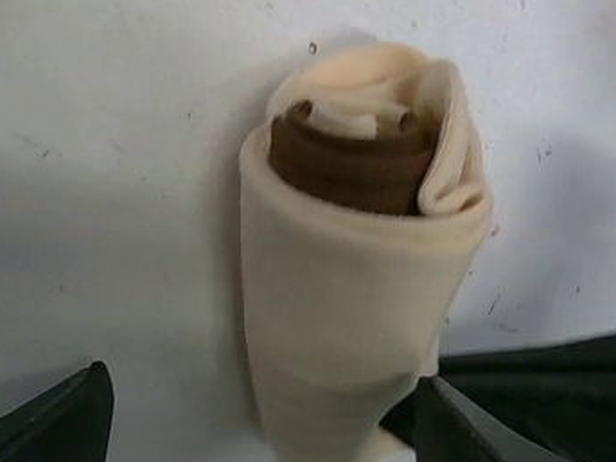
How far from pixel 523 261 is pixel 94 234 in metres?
0.17

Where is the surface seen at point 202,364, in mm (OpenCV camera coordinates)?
(-26, 33, 172)

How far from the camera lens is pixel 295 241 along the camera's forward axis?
139mm

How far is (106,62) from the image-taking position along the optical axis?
0.484 ft

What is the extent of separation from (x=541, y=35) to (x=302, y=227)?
16.0 cm

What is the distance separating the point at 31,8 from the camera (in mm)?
136

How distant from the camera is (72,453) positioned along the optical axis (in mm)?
118

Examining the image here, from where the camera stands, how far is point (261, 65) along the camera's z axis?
17.5cm

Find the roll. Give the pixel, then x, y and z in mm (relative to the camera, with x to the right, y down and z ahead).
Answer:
(356,283), at (9, 10, 138)

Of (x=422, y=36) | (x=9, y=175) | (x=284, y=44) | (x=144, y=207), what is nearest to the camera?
(x=9, y=175)

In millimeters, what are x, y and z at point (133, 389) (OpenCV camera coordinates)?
(-41, 37, 160)

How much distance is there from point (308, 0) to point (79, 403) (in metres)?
0.11

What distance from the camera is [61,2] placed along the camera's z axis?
140 millimetres

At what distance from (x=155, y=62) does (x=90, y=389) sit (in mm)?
71

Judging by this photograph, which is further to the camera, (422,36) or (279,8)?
(422,36)

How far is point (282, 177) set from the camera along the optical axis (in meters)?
0.15

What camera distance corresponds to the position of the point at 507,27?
24.1 cm
